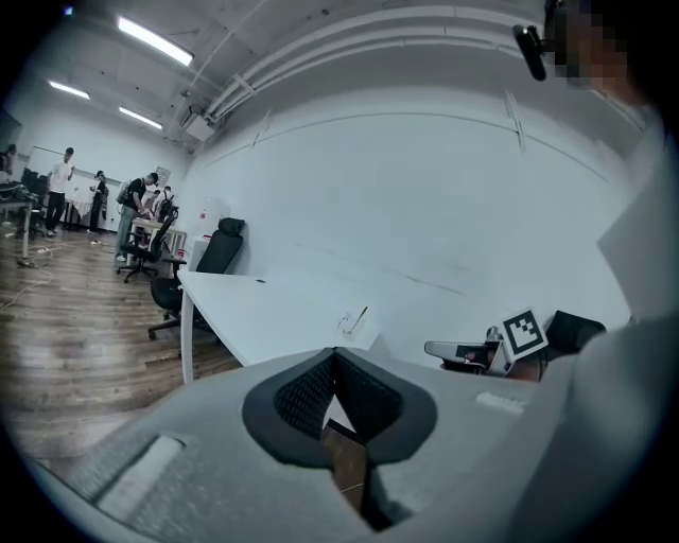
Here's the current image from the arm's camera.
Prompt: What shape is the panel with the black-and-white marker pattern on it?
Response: Roughly square

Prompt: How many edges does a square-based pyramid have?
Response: Eight edges

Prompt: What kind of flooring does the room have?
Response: Wood-look plank flooring

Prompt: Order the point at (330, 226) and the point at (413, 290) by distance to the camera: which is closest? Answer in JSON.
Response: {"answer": "point at (413, 290)"}

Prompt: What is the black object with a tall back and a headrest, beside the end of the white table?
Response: It is a black office chair.

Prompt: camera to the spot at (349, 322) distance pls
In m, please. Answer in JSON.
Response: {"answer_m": 0.600}

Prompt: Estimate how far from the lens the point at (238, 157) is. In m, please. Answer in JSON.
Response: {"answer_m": 1.728}

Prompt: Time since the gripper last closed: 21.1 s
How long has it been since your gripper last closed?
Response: It has been 21.1 seconds since my gripper last closed.

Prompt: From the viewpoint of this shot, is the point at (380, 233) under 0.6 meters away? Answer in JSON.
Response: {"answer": false}

